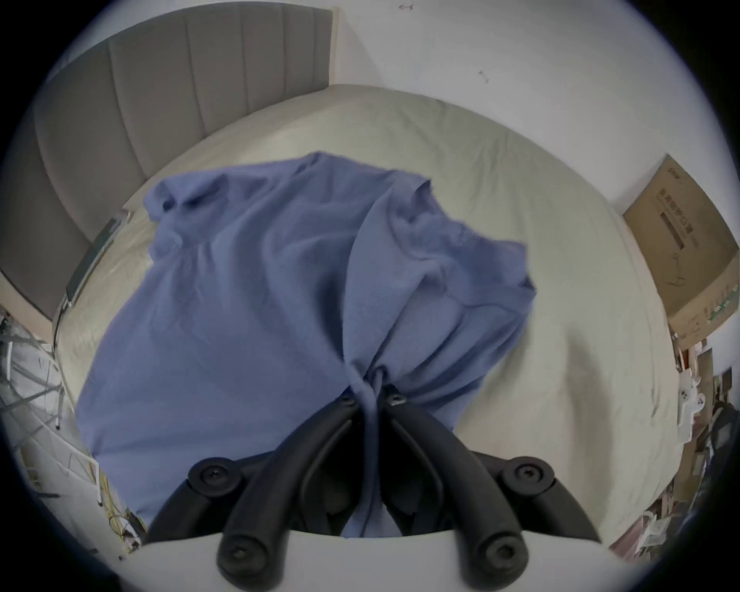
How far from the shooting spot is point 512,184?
11.04 inches

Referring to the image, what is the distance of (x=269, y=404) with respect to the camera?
114 mm

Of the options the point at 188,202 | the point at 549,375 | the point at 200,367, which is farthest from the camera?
the point at 188,202

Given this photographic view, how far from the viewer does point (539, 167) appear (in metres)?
0.379

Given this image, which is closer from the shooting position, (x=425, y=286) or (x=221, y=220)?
(x=425, y=286)

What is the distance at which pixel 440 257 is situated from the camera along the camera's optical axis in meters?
0.165

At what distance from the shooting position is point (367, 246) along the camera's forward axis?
14.3 cm

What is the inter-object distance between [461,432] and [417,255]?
0.129 m

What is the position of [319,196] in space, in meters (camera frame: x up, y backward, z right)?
(0.096, -0.192, -0.048)

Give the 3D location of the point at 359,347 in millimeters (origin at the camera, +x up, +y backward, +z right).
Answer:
(-25, -107, -5)

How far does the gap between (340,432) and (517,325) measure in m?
0.151

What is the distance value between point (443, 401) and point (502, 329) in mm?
69

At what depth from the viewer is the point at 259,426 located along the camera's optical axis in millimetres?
106

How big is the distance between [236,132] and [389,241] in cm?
41.6

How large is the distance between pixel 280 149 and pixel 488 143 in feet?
1.433

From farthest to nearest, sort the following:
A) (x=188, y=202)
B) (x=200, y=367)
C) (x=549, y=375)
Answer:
(x=188, y=202)
(x=549, y=375)
(x=200, y=367)

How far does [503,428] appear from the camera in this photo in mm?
119

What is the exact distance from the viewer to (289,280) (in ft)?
0.470

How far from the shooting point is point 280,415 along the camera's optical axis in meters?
0.112

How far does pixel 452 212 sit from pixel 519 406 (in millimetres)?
194

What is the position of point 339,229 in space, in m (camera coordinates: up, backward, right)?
(0.055, -0.174, -0.025)

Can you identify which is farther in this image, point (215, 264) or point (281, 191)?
point (281, 191)
